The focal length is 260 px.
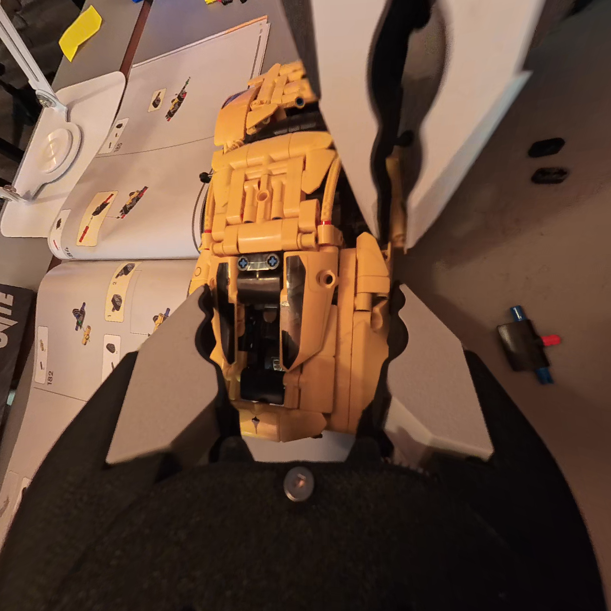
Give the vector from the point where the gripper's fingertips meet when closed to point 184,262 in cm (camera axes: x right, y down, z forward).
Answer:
(-9.8, -2.1, 5.6)

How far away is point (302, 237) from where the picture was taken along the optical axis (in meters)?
0.116

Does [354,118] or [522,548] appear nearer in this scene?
[522,548]

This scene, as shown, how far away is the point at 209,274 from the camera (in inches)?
5.73

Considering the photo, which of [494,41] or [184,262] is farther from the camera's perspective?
[184,262]

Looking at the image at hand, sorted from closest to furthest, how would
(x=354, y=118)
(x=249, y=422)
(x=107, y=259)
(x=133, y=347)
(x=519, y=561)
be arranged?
(x=519, y=561) → (x=354, y=118) → (x=249, y=422) → (x=133, y=347) → (x=107, y=259)

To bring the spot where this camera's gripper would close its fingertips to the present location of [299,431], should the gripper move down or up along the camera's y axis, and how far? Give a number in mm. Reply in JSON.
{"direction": "down", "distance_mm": 69}

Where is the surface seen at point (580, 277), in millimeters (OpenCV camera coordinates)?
(142, -14, 132)

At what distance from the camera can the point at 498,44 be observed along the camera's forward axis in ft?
0.223

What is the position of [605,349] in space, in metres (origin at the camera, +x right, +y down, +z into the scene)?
(0.144, 0.021, 0.123)

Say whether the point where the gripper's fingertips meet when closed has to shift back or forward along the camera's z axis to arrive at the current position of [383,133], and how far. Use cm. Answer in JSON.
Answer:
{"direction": "back", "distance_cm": 5.8}

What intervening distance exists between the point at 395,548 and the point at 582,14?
0.964 ft

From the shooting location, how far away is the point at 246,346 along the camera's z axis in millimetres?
133

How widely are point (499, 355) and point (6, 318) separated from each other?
0.426 m

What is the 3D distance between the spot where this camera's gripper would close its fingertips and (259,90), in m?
0.140

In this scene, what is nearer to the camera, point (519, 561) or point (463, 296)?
point (519, 561)

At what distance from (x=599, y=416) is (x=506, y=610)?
136 mm

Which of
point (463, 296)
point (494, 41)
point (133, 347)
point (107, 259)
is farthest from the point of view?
point (107, 259)

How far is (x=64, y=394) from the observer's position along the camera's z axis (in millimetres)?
231

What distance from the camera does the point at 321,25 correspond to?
0.276 feet

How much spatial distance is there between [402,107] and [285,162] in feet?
0.408

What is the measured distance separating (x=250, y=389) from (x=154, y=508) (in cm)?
7.9

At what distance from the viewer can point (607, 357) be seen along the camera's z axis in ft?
0.402

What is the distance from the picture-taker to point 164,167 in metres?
0.243

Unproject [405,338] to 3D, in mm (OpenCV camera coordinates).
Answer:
(37, 12, 94)

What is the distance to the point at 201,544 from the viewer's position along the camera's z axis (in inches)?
1.67

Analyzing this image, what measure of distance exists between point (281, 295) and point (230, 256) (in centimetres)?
3.4
